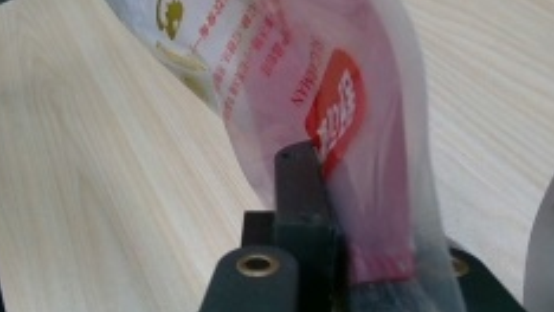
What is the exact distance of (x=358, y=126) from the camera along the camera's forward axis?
0.082 metres

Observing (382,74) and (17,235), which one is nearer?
(382,74)

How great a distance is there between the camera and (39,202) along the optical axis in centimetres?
34.4

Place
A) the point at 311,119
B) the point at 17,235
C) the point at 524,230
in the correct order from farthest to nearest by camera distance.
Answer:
the point at 17,235, the point at 524,230, the point at 311,119

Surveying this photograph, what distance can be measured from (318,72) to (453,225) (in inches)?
8.42

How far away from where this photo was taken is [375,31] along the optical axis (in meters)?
0.078

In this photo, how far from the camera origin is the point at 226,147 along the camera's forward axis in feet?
1.130

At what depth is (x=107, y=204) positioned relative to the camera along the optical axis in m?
0.333

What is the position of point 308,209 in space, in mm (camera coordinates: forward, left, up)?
(83, -5, -9)

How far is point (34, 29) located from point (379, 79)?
476mm

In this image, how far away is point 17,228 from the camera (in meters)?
0.334

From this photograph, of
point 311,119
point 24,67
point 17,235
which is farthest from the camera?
point 24,67

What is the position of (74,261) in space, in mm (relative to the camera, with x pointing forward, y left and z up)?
(311, 122, -64)

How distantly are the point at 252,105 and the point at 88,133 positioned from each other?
0.273 metres

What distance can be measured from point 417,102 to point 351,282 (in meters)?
0.029

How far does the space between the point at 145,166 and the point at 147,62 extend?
0.108m

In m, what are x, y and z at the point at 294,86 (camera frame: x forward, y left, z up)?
(0.111, -0.004, 0.015)

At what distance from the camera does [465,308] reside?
0.200 ft

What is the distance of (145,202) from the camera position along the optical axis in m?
0.329

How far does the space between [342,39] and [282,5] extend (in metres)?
0.022

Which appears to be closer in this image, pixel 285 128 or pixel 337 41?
pixel 337 41

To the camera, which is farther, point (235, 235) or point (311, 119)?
point (235, 235)

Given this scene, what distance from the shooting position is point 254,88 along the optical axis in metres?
0.134
